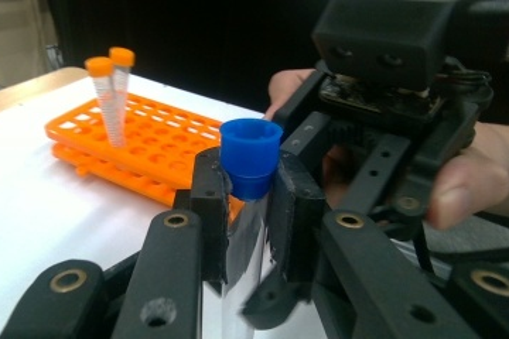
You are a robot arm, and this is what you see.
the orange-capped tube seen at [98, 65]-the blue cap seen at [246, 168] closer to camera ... the blue cap
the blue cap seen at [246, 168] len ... 2.4 cm
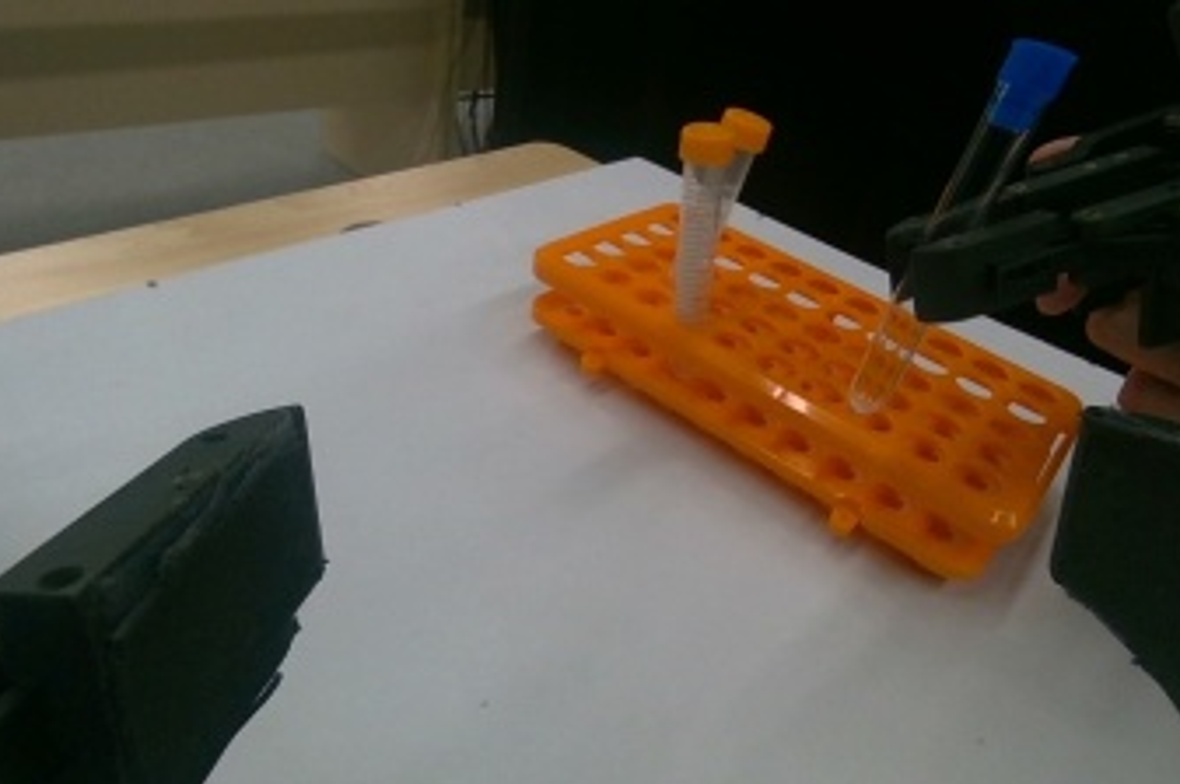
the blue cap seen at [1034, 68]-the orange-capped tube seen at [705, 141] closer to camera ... the blue cap
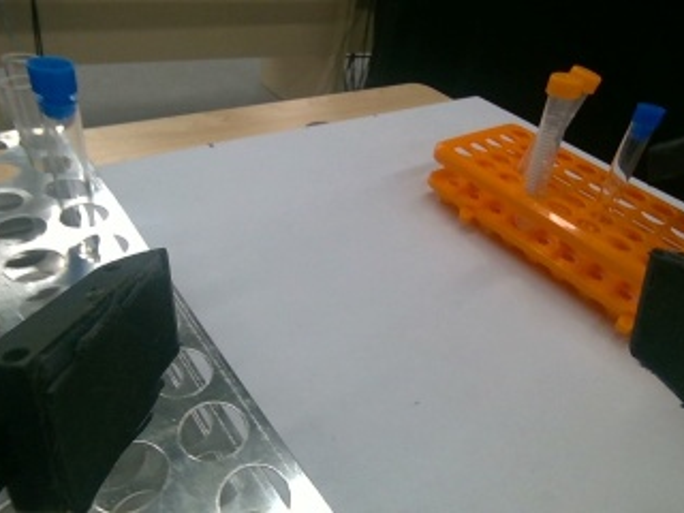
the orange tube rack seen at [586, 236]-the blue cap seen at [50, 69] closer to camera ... the blue cap
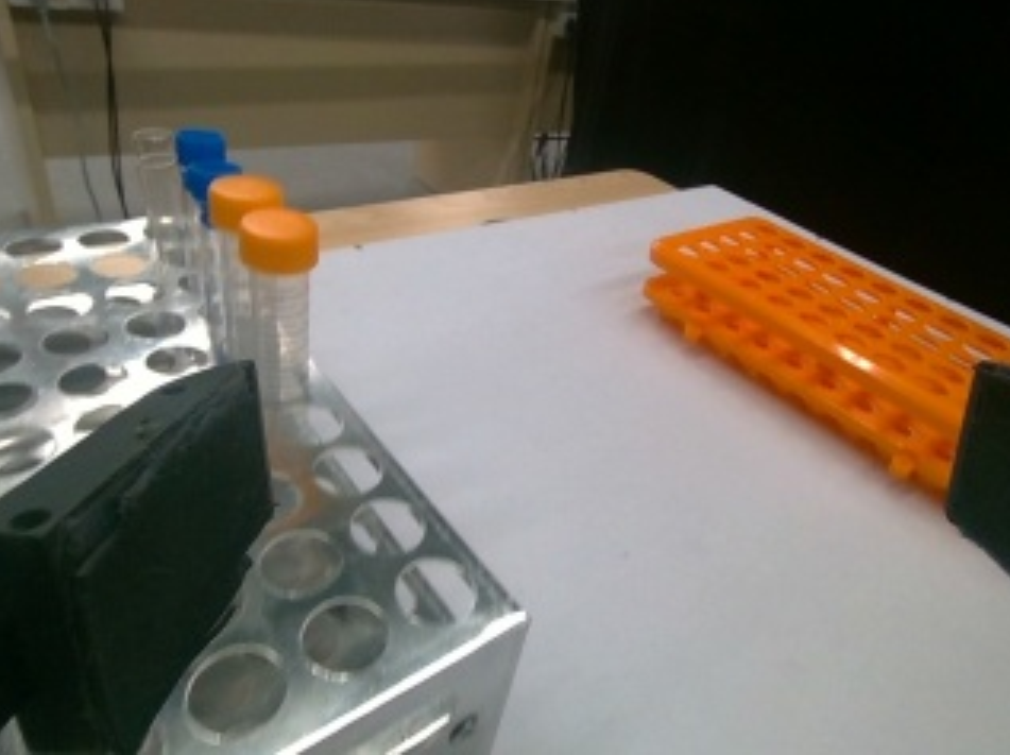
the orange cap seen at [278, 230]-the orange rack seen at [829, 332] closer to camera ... the orange cap
